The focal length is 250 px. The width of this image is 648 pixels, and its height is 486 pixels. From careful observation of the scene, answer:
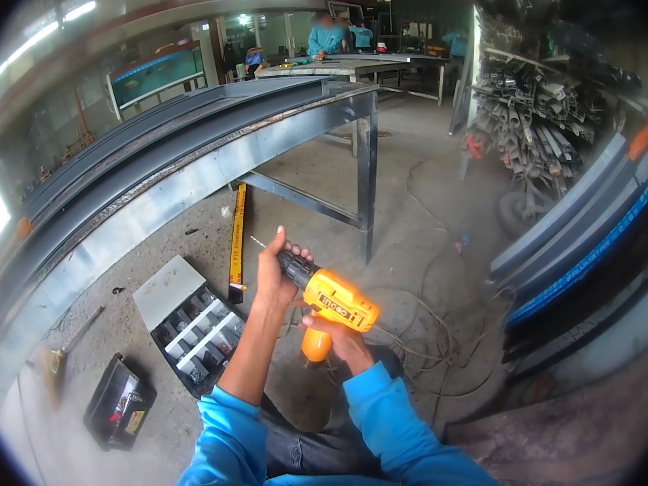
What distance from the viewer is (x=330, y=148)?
2.175 metres

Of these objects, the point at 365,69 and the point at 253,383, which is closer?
the point at 253,383

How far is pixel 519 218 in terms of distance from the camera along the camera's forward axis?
103.2cm

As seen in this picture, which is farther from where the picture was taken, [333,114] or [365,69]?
[365,69]

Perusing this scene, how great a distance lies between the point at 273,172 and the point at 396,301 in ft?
4.625

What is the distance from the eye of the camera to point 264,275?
374 millimetres

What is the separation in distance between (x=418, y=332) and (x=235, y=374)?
0.759m

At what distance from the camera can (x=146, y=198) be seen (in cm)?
31.2

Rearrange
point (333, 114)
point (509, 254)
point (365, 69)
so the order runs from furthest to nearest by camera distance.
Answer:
point (365, 69) > point (509, 254) > point (333, 114)

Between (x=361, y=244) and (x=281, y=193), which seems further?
(x=361, y=244)

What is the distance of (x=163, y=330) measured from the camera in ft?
2.939

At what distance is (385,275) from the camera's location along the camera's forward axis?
3.609 feet

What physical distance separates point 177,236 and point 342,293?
151.6 centimetres

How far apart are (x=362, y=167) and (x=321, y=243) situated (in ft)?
1.932

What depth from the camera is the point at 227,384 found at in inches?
12.05

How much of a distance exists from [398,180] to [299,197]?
1.234 metres

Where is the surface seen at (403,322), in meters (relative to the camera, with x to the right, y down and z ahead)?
(0.315, 0.315, 0.916)

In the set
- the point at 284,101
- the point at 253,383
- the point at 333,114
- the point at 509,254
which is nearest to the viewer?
the point at 253,383

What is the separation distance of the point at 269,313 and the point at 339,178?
148.1 cm

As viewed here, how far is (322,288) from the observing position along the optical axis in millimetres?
364

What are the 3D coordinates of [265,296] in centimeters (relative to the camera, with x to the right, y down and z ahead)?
(-9.0, 8.2, 36.8)

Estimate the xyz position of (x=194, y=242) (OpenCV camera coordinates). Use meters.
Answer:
(-0.800, 0.001, 1.386)

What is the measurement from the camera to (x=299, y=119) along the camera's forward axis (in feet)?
1.605
